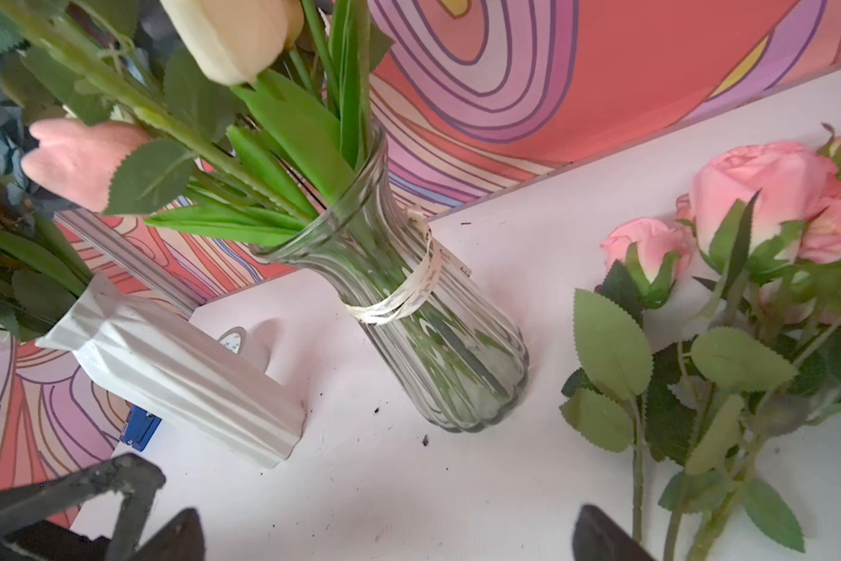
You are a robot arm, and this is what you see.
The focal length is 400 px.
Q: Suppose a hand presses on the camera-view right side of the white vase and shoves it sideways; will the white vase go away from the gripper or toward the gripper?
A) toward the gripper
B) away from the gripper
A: B
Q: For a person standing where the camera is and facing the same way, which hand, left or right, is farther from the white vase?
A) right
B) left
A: A
